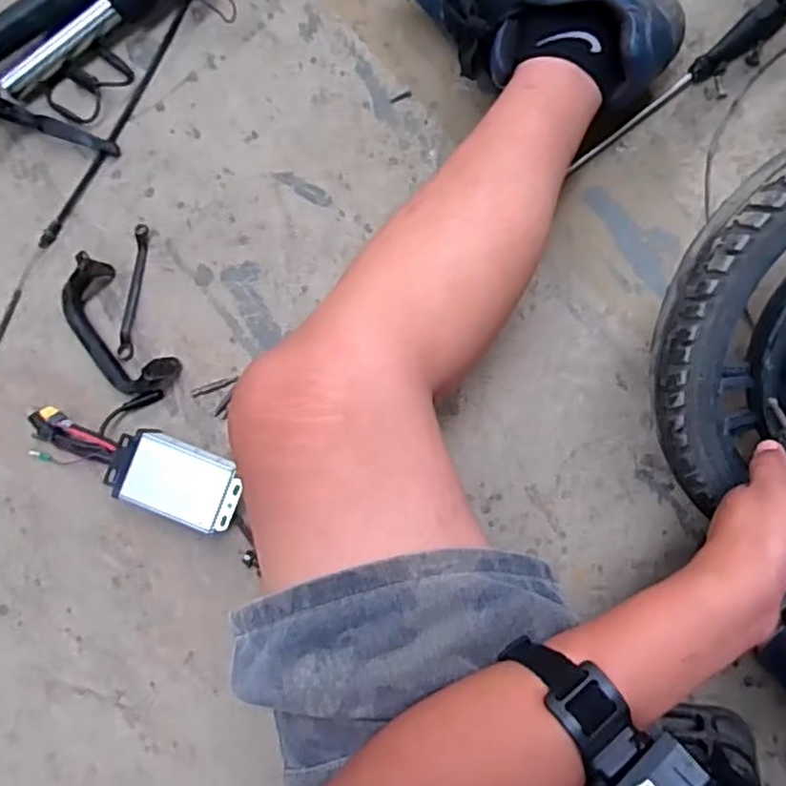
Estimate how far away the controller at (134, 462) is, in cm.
65.6
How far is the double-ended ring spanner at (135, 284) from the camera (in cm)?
68.5
